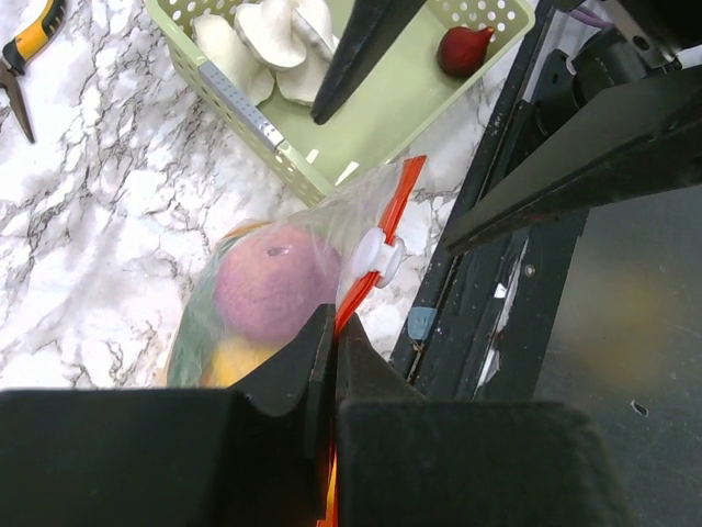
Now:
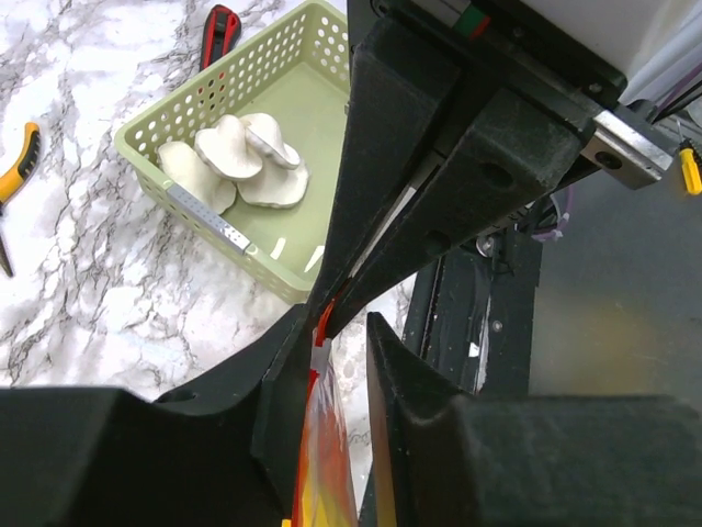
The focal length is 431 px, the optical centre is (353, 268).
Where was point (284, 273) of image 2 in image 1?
[316, 179]
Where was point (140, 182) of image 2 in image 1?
[172, 58]
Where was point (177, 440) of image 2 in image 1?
on the gripper
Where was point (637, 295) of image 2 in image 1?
[685, 263]
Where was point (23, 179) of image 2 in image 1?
[48, 37]
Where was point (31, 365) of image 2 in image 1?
[50, 236]
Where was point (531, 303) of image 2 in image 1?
[570, 253]
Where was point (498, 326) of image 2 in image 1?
[530, 271]
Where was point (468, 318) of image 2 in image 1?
[500, 258]
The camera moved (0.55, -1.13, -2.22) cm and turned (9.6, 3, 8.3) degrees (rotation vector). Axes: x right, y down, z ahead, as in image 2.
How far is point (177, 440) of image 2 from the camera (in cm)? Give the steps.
Match in image 1: it moves with the camera, so can't triangulate
Estimated depth ≈ 4.5 cm
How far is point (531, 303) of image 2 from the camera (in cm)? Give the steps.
Match in image 1: (570, 253)
Lens distortion: small
With the camera's turn undone = (570, 253) rotated by (-9.6, -3, -8.3) degrees = (544, 296)
Parallax in x = 544 - 531 = 13 px
Pixels from centre = 544 - 353 = 191 px
Depth = (focal length · move right - pixels from centre · move ahead) / parallax = (431 · 0.55 - 191 · (-2.22)) / 13 = (237.05 - (-424.02)) / 13 = 661.07 / 13 = 50.9 cm
